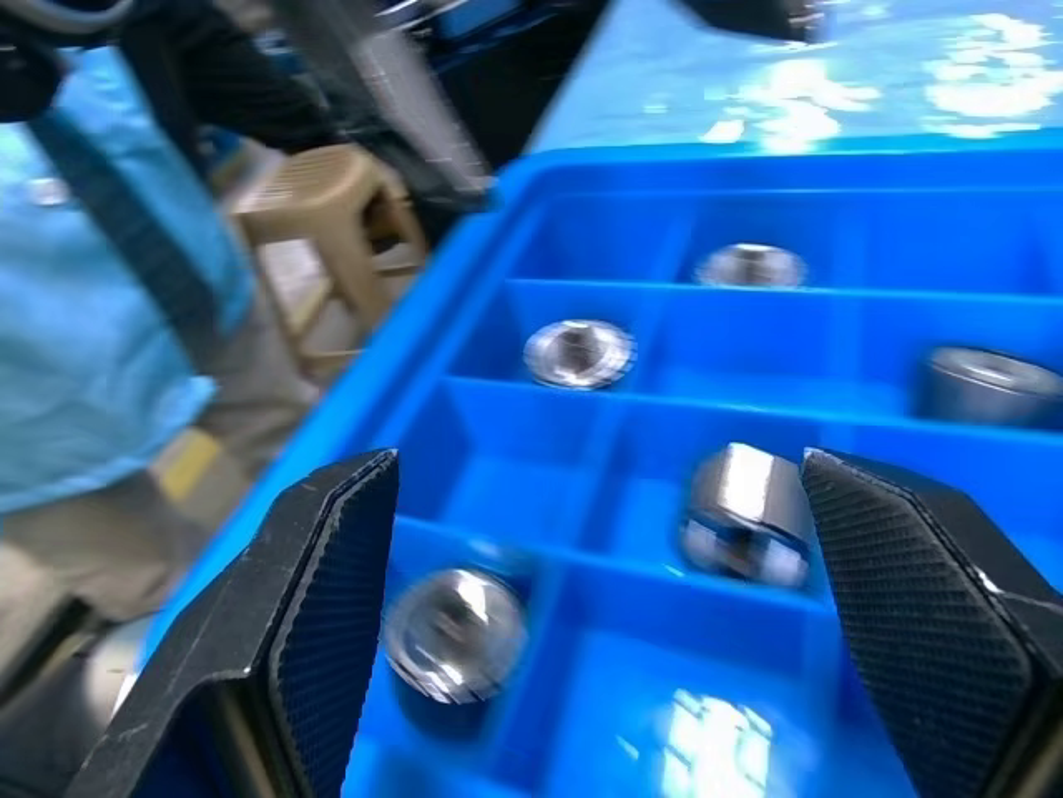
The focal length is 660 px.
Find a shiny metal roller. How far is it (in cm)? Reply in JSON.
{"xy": [577, 353], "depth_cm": 20.9}
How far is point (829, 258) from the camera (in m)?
0.227
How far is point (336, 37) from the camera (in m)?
0.111
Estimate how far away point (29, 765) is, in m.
0.286
